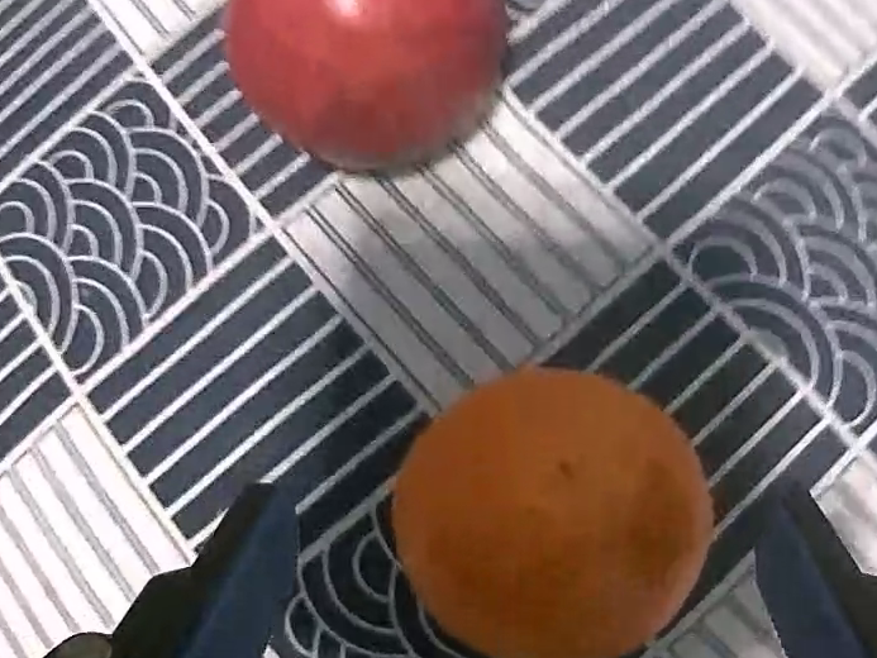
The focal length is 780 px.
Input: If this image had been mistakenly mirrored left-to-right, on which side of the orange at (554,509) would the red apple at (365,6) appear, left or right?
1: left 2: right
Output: 2: right
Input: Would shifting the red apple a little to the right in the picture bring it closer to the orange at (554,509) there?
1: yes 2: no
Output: 1: yes
